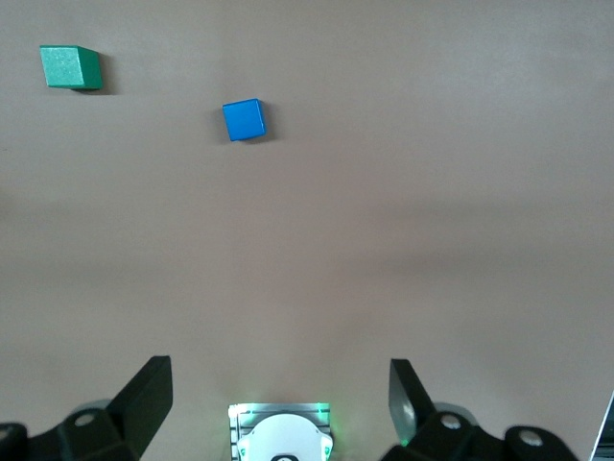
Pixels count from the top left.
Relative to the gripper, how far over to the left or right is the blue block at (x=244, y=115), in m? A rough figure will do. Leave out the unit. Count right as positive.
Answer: -0.08
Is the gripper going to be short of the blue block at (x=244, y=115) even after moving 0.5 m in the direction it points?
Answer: No.
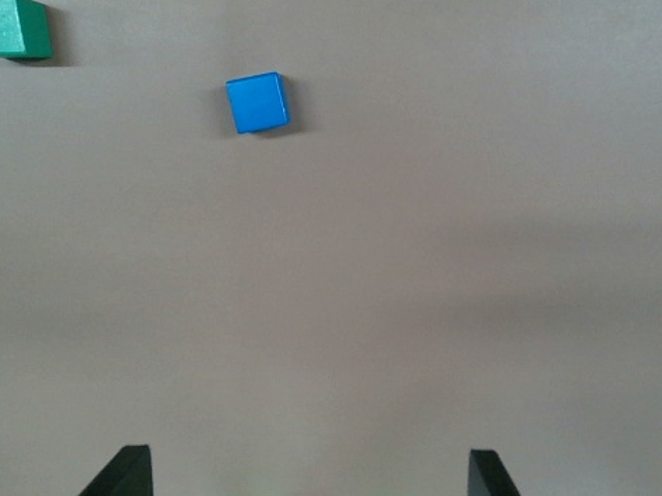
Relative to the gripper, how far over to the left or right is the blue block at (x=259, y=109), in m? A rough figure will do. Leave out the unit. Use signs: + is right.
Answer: -0.07
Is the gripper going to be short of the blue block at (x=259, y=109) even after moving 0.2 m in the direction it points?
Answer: Yes.
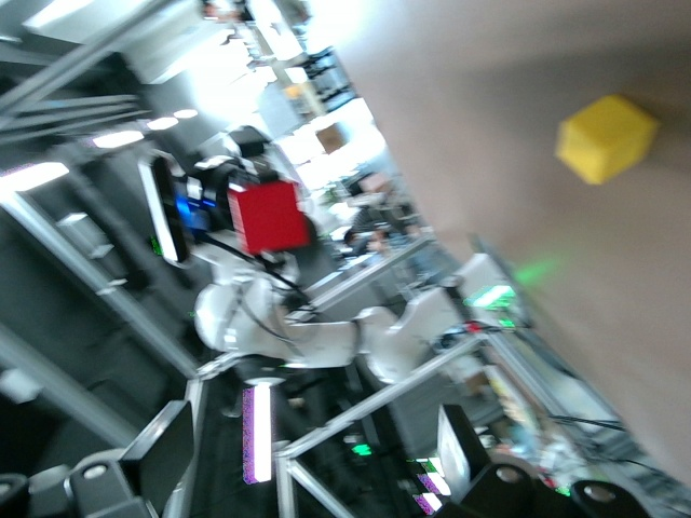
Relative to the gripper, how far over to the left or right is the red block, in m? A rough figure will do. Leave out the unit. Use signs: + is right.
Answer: -0.05
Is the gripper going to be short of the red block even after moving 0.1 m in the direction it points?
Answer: Yes.
